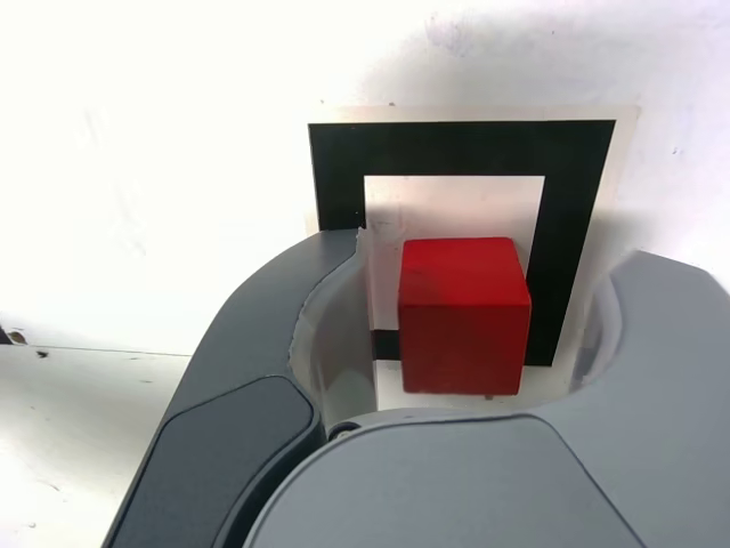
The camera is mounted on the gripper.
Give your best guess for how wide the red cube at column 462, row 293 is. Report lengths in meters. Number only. 0.038
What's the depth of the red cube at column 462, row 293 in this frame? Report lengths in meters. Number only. 0.135
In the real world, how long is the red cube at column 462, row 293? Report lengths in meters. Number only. 0.054
